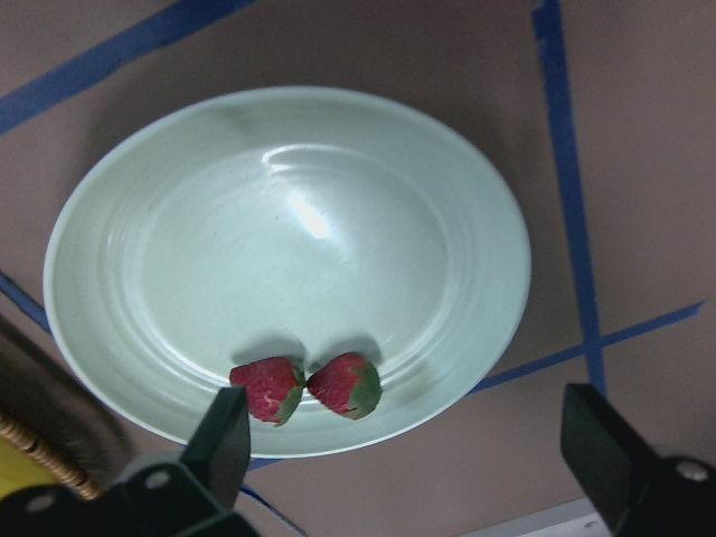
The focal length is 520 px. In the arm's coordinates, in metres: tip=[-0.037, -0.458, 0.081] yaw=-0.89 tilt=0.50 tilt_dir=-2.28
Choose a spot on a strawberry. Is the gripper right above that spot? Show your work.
Strawberry: pixel (274, 380)
Going straight down, the gripper lands at: (376, 235)
Gap right in the picture ≈ -0.051 m
Gap up in the picture ≈ -0.064 m
Picture right, in the arm's axes = (cos(yaw), sin(yaw)) = (cos(-0.89), sin(-0.89)) = (0.629, -0.777)
Picture up, in the arm's axes = (-sin(yaw), cos(yaw)) = (0.777, 0.629)
Move = gap right * picture right + gap up * picture up = -0.051 * (0.629, -0.777) + (-0.064) * (0.777, 0.629) = (-0.082, -0.001) m
New position = tip + move = (-0.037, -0.458) + (-0.082, -0.001) = (-0.119, -0.459) m
Distance to move = sqrt((-0.082)^2 + (-0.001)^2) = 0.082 m
Lined up (within 0.02 m)? 0.082 >= 0.02, so no
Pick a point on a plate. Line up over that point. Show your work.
Plate: pixel (309, 224)
Going straight down, the gripper lands at: (376, 235)
Gap right in the picture ≈ -0.028 m
Gap up in the picture ≈ 0.008 m
Picture right, in the arm's axes = (cos(yaw), sin(yaw)) = (cos(-0.89), sin(-0.89)) = (0.629, -0.777)
Picture up, in the arm's axes = (-sin(yaw), cos(yaw)) = (0.777, 0.629)
Move = gap right * picture right + gap up * picture up = -0.028 * (0.629, -0.777) + 0.008 * (0.777, 0.629) = (-0.011, 0.027) m
New position = tip + move = (-0.037, -0.458) + (-0.011, 0.027) = (-0.048, -0.431) m
Distance to move = sqrt((-0.011)^2 + 0.027^2) = 0.029 m
Lined up before moving (within 0.02 m)? 0.029 >= 0.02, so no
